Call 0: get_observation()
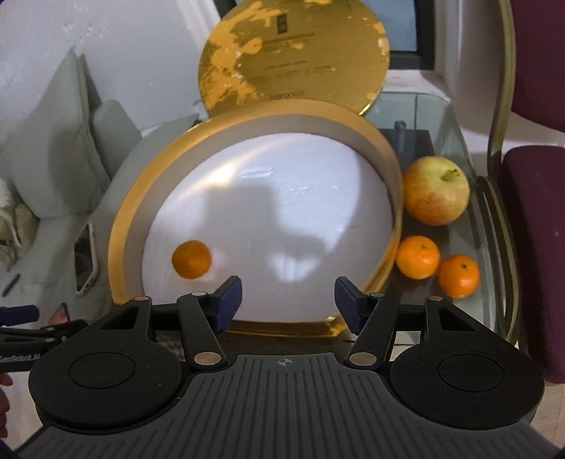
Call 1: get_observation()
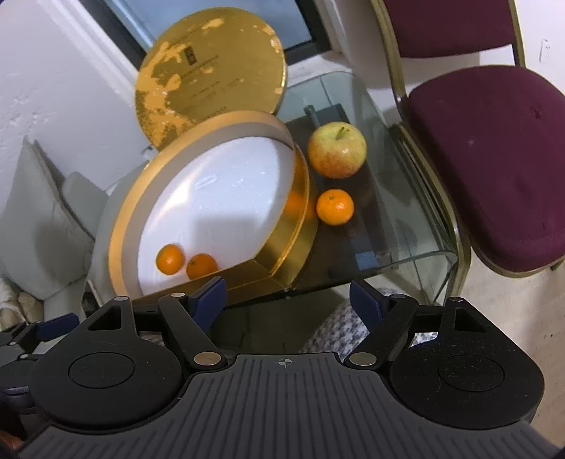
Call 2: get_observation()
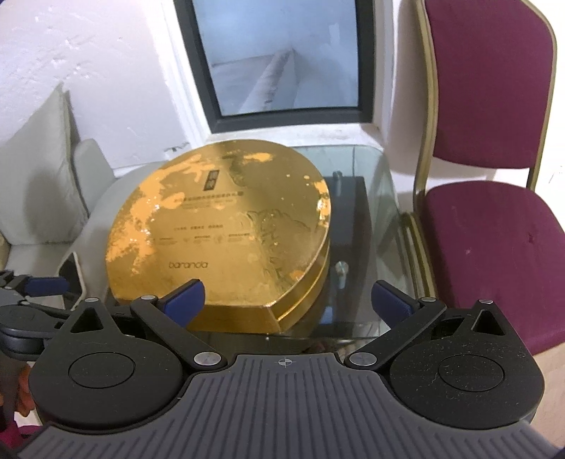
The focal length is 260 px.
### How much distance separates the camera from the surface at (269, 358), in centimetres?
5.9

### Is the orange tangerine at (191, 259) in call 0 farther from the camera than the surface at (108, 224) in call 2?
No.

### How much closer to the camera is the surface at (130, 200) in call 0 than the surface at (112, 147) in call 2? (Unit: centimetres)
32.6

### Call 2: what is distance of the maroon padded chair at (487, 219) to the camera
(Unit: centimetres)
40.9

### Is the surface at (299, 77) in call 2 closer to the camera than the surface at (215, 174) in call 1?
No.

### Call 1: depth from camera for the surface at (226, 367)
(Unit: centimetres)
5.6

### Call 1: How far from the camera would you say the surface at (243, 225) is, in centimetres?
36.5

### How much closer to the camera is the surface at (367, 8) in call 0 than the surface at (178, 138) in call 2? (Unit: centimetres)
32.9

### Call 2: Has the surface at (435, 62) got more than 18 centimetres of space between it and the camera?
Yes.

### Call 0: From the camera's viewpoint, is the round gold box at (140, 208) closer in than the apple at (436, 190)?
No.

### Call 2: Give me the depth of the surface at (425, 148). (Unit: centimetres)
47.4

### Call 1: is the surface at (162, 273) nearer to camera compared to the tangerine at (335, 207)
No.

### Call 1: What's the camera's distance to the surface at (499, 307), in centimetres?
51.7

